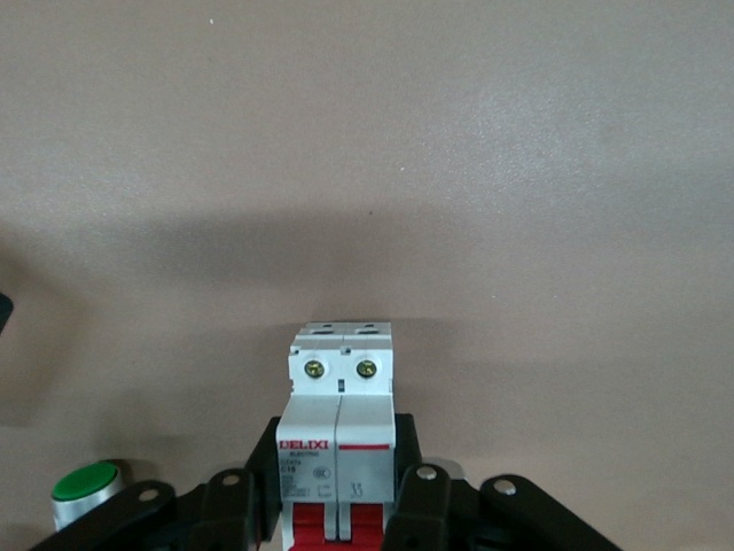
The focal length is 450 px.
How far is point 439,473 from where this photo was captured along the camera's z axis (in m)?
0.116

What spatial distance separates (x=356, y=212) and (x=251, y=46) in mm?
78

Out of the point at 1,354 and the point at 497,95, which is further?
the point at 1,354

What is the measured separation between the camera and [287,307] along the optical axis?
0.639 feet

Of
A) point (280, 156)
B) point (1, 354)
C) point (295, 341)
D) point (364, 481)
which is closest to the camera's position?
point (364, 481)

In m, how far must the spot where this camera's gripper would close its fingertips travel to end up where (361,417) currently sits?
0.029

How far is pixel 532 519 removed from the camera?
0.315 feet

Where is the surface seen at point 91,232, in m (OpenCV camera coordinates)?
(-0.123, -0.020, 0.194)

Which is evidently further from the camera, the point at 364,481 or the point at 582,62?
the point at 582,62

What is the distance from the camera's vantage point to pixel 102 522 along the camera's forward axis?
0.320 feet

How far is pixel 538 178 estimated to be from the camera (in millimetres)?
180

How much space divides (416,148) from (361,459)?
0.391ft

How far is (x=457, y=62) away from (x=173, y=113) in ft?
0.385

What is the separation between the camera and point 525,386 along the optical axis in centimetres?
19.5

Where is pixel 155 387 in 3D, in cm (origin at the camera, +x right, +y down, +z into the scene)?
(-10.0, 5.1, 20.5)

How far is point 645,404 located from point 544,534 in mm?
133

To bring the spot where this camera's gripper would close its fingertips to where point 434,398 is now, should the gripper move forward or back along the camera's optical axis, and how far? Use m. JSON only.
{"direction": "forward", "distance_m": 0.035}

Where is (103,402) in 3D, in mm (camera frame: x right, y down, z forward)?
(-126, 59, 208)

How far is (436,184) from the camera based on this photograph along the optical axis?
0.598 ft

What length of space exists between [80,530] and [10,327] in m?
0.154

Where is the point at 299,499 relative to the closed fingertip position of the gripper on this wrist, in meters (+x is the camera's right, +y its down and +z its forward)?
(-0.011, 0.009, -0.028)

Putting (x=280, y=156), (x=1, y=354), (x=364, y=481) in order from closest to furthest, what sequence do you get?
(x=364, y=481), (x=280, y=156), (x=1, y=354)

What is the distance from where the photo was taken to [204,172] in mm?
187

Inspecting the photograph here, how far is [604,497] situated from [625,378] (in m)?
0.058

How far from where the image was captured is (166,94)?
0.182 meters

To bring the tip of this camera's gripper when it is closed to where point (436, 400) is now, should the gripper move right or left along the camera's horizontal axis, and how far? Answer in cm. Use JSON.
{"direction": "right", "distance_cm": 4.1}

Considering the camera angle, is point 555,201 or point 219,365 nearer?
point 555,201
